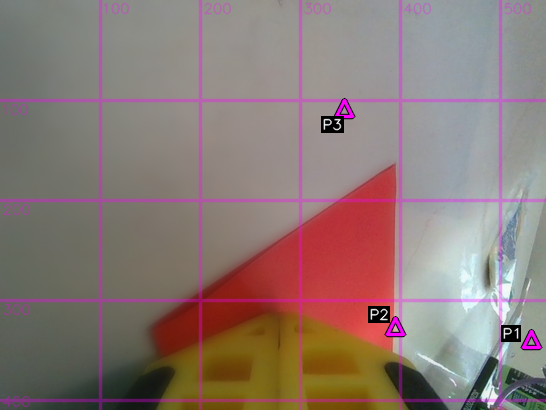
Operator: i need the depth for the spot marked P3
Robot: 3.7 inches
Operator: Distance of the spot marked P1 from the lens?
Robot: 23.7 inches
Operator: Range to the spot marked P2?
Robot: 6.4 inches
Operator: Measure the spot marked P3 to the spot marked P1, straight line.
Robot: 28.7 inches
